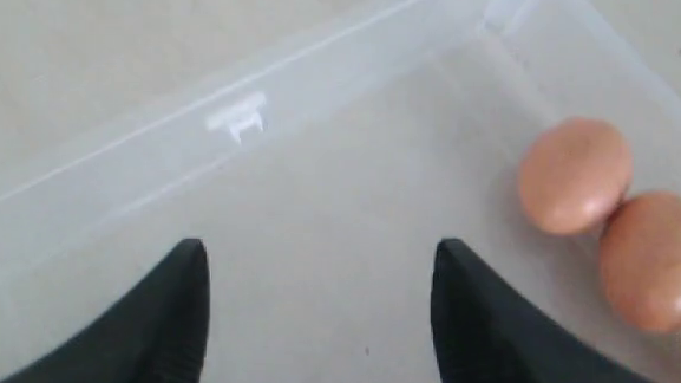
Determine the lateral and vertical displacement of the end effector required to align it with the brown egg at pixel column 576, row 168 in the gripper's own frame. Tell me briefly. Move 107 mm to the right and 27 mm down.
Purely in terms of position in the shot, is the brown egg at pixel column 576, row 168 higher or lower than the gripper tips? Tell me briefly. In the shot, the brown egg at pixel column 576, row 168 appears higher than the gripper tips.
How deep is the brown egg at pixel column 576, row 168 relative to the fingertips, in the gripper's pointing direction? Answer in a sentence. The forward distance from the fingertips along the gripper's axis to the brown egg at pixel column 576, row 168 is 129 mm.
